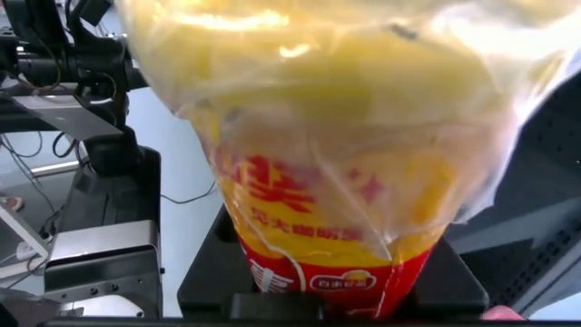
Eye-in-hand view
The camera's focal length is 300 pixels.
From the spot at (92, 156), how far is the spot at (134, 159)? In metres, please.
0.064
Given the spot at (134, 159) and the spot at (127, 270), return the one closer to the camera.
spot at (127, 270)
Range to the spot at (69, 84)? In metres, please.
0.409
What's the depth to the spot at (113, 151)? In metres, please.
0.481
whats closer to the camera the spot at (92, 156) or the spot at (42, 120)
spot at (42, 120)
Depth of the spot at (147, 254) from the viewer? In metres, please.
0.422
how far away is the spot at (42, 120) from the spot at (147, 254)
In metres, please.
0.239
